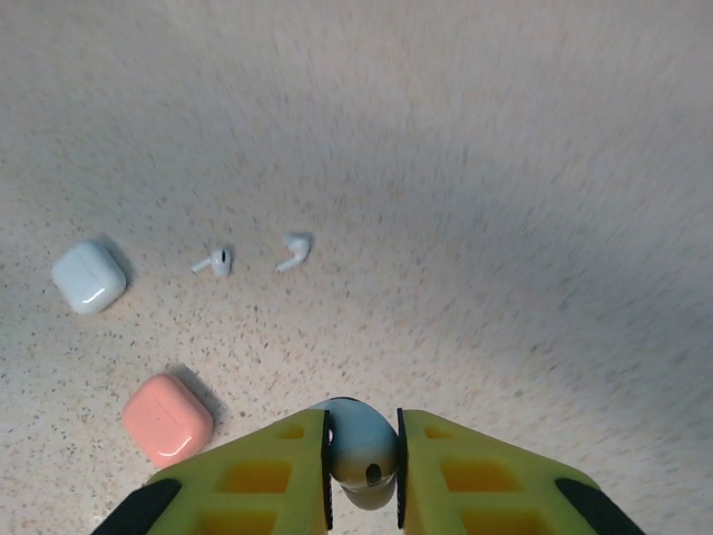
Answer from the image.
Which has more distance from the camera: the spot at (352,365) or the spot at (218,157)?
The spot at (218,157)
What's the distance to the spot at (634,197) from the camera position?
316 mm
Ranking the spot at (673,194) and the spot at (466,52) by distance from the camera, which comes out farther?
The spot at (466,52)
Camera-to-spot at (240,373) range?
304 mm
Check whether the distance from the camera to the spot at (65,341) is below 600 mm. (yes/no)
Yes
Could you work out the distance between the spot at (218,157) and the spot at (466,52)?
240 mm
